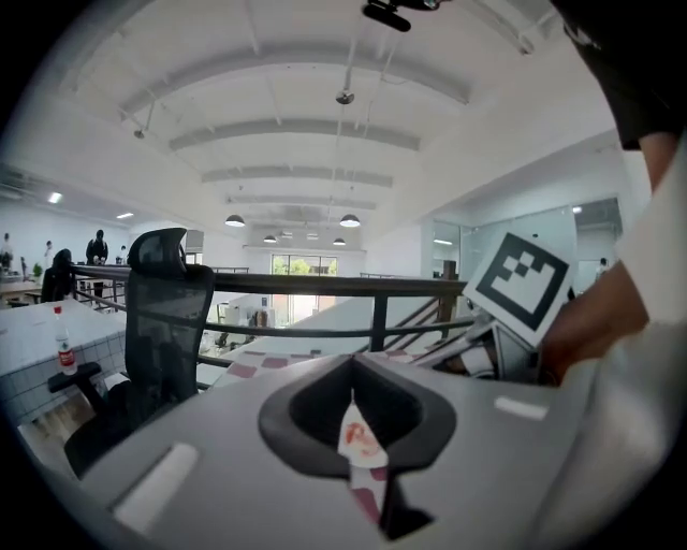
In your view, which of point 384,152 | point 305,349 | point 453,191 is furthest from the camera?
point 384,152

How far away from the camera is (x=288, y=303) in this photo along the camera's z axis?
658.3cm

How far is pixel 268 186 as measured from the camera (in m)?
4.16

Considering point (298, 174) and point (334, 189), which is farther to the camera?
point (334, 189)

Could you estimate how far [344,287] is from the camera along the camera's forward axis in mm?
625

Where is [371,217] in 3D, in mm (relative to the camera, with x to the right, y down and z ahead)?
(949, -2223, 6055)

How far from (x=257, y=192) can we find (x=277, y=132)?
2680 mm

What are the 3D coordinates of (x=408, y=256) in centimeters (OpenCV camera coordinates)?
(150.7, -46.1, 385.9)

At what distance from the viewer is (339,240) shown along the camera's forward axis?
5.79 m

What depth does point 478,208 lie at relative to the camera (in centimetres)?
266.7

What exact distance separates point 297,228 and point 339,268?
2220 mm

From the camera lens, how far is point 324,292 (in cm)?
62.3

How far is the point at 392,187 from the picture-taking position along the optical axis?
13.613 feet

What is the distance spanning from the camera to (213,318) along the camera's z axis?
5469 millimetres

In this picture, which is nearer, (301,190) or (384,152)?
(384,152)

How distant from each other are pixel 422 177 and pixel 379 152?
108.9 cm

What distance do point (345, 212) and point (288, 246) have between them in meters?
2.49
